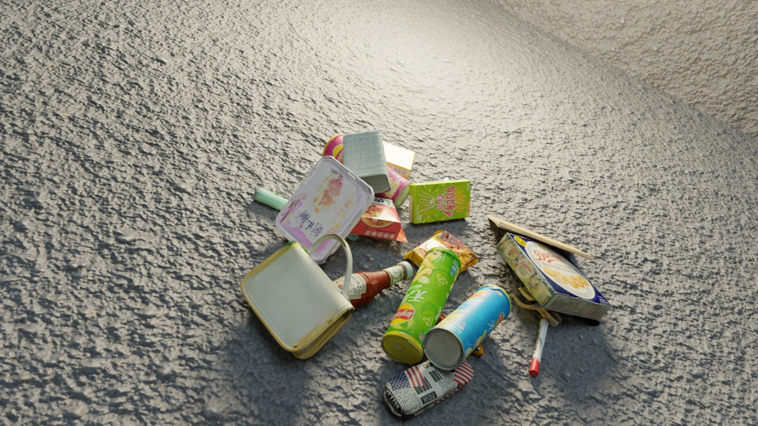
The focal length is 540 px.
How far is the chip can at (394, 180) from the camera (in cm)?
121.5
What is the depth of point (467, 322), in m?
0.873
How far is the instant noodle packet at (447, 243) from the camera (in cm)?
108.5
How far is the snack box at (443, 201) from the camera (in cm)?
119.9
